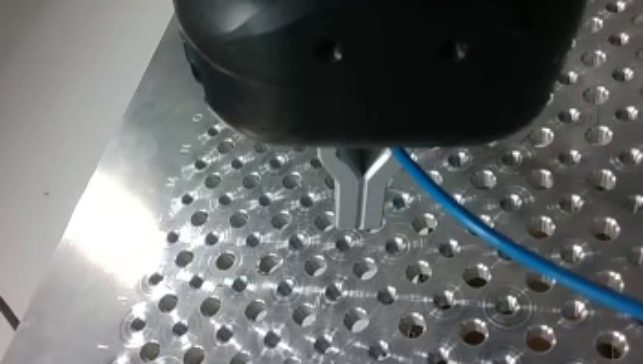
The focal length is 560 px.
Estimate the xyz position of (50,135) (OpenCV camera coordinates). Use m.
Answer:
(-0.729, -0.126, 1.502)

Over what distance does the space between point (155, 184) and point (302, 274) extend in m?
0.096

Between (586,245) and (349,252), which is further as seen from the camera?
(349,252)

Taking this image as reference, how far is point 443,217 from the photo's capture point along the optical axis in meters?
0.210

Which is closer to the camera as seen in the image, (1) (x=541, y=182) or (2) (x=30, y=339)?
(1) (x=541, y=182)

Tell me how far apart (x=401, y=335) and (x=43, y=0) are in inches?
84.25

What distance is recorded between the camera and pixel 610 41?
0.235 m

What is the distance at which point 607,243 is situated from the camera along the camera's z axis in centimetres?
18.8

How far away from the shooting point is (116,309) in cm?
23.4

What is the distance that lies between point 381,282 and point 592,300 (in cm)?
6.9

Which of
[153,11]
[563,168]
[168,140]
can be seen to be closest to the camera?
[563,168]

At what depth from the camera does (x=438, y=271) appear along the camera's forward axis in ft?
0.656

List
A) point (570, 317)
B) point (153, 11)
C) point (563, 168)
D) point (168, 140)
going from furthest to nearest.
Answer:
point (153, 11), point (168, 140), point (563, 168), point (570, 317)

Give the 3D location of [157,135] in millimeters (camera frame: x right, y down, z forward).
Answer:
(-85, -24, 288)

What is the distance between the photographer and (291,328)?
20.6cm

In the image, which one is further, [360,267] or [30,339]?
[30,339]

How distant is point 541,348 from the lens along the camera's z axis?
0.588 feet

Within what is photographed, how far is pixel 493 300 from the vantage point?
0.189 metres

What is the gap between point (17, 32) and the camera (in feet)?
6.148

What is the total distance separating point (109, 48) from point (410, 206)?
5.407ft

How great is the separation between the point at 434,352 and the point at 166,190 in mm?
146

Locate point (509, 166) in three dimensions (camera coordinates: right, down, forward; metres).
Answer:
(0.072, -0.006, 0.215)

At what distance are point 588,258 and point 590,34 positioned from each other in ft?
0.342
